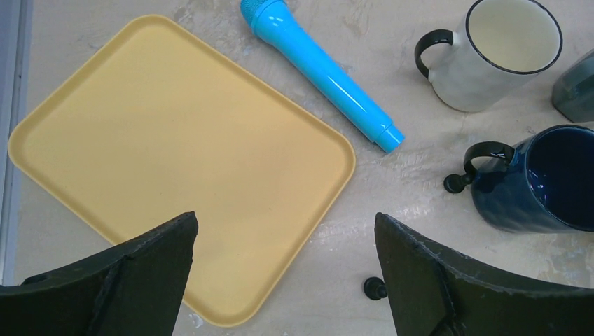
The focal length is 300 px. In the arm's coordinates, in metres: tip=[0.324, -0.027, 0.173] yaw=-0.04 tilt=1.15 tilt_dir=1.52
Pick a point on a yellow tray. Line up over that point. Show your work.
Yellow tray: at (164, 136)
Spot straight below the gripper: (289, 243)
Gap right in the image ≈ -0.135 m
Gap up in the image ≈ 0.111 m
Image right, in the arm's axes = (cos(yaw), sin(yaw)) = (cos(-0.04), sin(-0.04)) = (0.999, -0.040)
Image up, in the arm's axes = (-sin(yaw), cos(yaw)) = (0.040, 0.999)
Move = gap right × image right + gap up × image up = -0.135 × (0.999, -0.040) + 0.111 × (0.040, 0.999) = (-0.130, 0.116) m
Goal = tip + move = (0.324, -0.027) + (-0.130, 0.116) = (0.194, 0.089) m
Length of the move = √((-0.130)² + 0.116²) = 0.174 m
Lined up before the move (within 0.02 m)? 0.174 ≥ 0.02, so no
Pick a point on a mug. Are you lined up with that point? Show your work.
Mug: at (553, 166)
Spot straight below the gripper: (289, 243)
Gap right in the image ≈ 0.260 m
Gap up in the image ≈ 0.071 m
Image right, in the arm's axes = (cos(yaw), sin(yaw)) = (cos(-0.04), sin(-0.04)) = (0.999, -0.040)
Image up, in the arm's axes = (-sin(yaw), cos(yaw)) = (0.040, 0.999)
Move = gap right × image right + gap up × image up = 0.260 × (0.999, -0.040) + 0.071 × (0.040, 0.999) = (0.263, 0.061) m
Goal = tip + move = (0.324, -0.027) + (0.263, 0.061) = (0.587, 0.034) m
Length of the move = √(0.263² + 0.061²) = 0.270 m
Lined up (within 0.02 m)? 0.270 ≥ 0.02, so no
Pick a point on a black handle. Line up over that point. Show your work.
Black handle: at (494, 150)
Spot straight below the gripper: (289, 243)
Gap right in the image ≈ 0.173 m
Gap up in the image ≈ 0.072 m
Image right, in the arm's axes = (cos(yaw), sin(yaw)) = (cos(-0.04), sin(-0.04)) = (0.999, -0.040)
Image up, in the arm's axes = (-sin(yaw), cos(yaw)) = (0.040, 0.999)
Move = gap right × image right + gap up × image up = 0.173 × (0.999, -0.040) + 0.072 × (0.040, 0.999) = (0.176, 0.065) m
Goal = tip + move = (0.324, -0.027) + (0.176, 0.065) = (0.500, 0.038) m
Length of the move = √(0.176² + 0.065²) = 0.188 m
Lined up before the move (within 0.02 m)? 0.188 ≥ 0.02, so no
